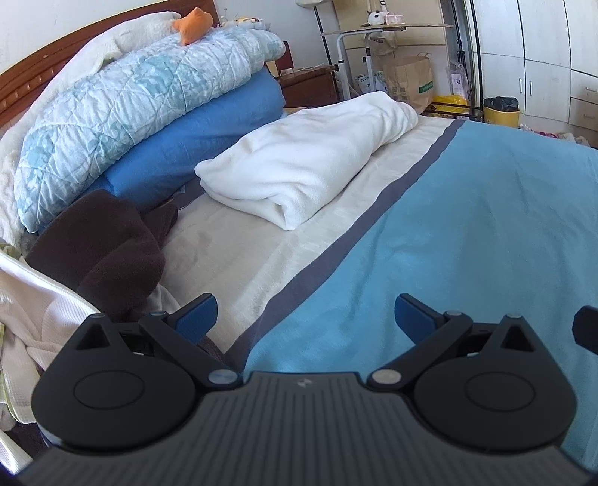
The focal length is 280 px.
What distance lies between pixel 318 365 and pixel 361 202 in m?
0.241

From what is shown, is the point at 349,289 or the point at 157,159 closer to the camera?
the point at 349,289

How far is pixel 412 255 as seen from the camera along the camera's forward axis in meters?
0.286

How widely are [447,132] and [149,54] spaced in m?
0.678

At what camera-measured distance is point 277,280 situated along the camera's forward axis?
299 millimetres

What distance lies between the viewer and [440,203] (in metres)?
0.342

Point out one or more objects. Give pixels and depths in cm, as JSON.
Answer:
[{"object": "blue bedspread", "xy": [467, 232], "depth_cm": 29.0}, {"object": "folded white garment", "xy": [310, 165], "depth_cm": 38.5}, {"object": "stacked quilt", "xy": [123, 108], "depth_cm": 39.7}, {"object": "brown fleece garment", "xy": [101, 254], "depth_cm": 26.7}]

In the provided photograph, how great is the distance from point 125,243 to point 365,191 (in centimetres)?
34.0

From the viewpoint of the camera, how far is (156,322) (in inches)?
3.39

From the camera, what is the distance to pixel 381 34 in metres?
1.452

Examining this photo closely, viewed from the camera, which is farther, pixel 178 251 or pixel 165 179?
pixel 165 179

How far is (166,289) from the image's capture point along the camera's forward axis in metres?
0.328

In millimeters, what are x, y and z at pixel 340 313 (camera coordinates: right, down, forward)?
(35, 75, 250)

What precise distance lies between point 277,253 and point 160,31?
787 millimetres

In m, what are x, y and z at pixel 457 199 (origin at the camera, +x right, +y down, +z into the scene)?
(0.213, -0.044, 0.341)

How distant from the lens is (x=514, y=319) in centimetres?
7.6

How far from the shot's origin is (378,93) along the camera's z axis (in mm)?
498

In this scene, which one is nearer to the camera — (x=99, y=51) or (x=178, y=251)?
(x=178, y=251)
